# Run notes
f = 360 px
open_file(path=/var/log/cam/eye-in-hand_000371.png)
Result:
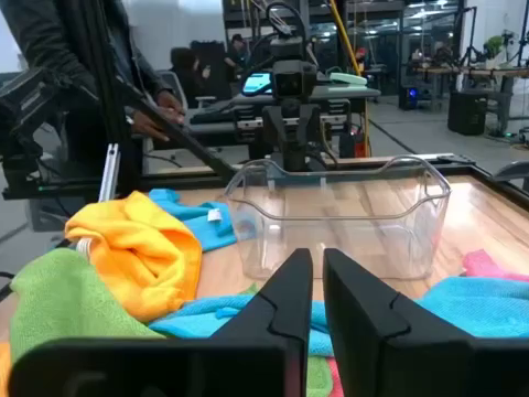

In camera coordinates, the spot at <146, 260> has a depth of four hundred twenty-one millimetres.
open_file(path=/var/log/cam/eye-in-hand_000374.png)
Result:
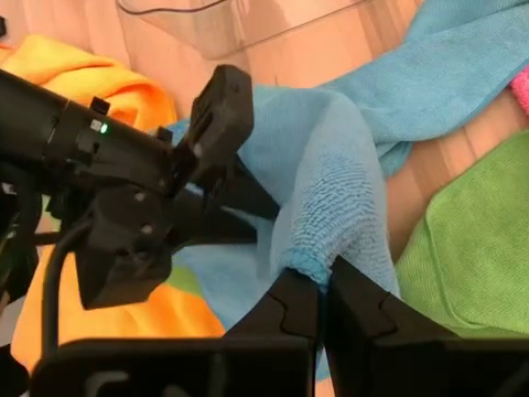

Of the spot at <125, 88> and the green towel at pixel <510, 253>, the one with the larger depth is the spot at <125, 88>.
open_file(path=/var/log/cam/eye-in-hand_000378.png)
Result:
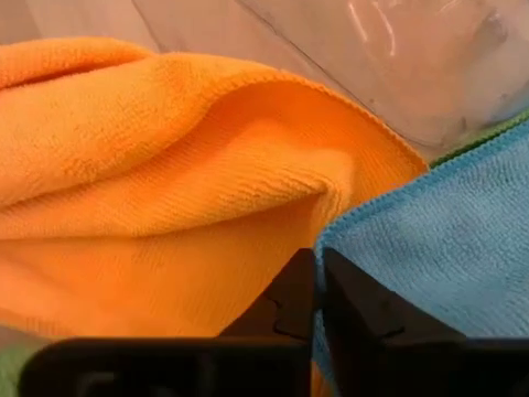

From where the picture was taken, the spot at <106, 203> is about one hundred thirty-two millimetres away.
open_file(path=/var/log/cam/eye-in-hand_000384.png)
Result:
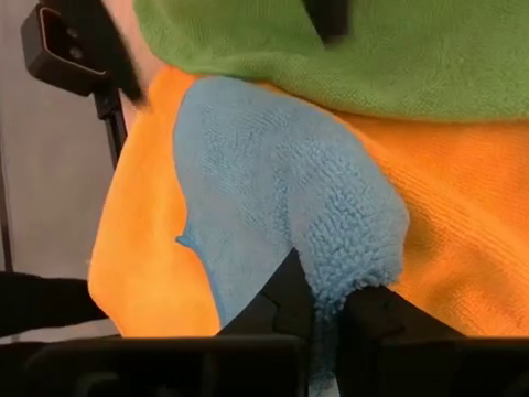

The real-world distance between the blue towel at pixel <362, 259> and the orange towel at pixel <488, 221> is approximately eighty-seven millimetres.
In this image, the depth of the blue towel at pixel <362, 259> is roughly eighty-two millimetres.
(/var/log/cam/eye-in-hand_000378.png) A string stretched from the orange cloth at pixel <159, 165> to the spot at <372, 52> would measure one hundred three millimetres.
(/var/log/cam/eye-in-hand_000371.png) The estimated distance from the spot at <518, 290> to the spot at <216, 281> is three hundred sixteen millimetres.
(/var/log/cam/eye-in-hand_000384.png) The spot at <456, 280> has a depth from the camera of one hundred forty-six millimetres.
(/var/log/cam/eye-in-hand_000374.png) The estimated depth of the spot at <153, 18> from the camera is four hundred fourteen millimetres.
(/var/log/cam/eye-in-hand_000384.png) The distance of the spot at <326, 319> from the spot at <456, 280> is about ninety-five millimetres.
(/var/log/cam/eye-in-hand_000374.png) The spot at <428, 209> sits two hundred eighty-five millimetres from the camera.
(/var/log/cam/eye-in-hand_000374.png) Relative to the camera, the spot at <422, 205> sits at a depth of two hundred ninety-four millimetres.
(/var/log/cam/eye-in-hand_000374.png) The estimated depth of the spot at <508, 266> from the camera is two hundred fifty-three millimetres.
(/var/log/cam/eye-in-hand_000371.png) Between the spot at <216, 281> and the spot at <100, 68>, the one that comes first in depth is the spot at <216, 281>.
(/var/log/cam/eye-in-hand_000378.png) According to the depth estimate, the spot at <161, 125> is one hundred twenty-five millimetres from the camera.
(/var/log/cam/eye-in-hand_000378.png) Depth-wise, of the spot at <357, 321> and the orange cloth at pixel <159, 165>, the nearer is the spot at <357, 321>.
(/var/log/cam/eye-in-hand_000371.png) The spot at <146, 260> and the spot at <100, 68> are four hundred thirty-eight millimetres apart.
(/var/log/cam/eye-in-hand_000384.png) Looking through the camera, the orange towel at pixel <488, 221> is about one hundred thirty-eight millimetres away.
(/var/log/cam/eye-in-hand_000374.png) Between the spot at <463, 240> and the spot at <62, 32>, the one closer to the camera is the spot at <463, 240>.
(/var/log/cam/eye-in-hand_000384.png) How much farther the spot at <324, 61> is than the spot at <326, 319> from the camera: ninety-eight millimetres.
